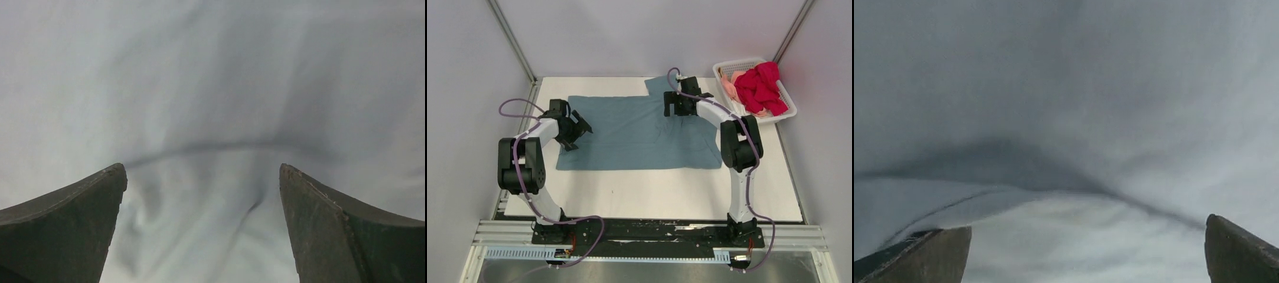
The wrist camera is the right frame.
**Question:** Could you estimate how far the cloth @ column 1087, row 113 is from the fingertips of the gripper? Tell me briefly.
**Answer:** The gap between the jaw tips and the cloth @ column 1087, row 113 is about 0.040 m.

